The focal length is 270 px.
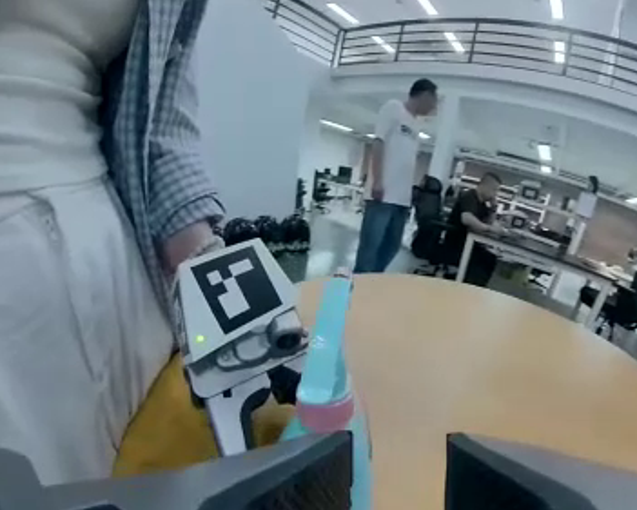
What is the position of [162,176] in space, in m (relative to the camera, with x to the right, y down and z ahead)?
(-0.151, -0.077, 0.263)

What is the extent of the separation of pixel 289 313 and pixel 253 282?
36 mm

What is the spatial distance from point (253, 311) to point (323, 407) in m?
0.102

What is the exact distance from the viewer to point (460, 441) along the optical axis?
0.076 metres

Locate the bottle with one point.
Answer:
[331,392]

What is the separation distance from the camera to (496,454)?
6.2 cm

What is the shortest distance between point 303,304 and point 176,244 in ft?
1.013

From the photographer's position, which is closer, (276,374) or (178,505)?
(178,505)

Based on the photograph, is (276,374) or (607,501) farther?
(276,374)

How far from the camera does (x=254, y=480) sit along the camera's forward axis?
0.201ft

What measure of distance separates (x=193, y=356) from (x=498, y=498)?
179mm

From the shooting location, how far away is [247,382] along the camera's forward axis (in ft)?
0.670

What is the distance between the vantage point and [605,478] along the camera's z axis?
3.1 centimetres

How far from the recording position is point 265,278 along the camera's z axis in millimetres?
212

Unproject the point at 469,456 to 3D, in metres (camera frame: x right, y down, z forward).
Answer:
(0.049, 0.070, 0.068)

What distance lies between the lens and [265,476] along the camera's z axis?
0.063 meters

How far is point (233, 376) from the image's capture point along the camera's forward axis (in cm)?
20.2
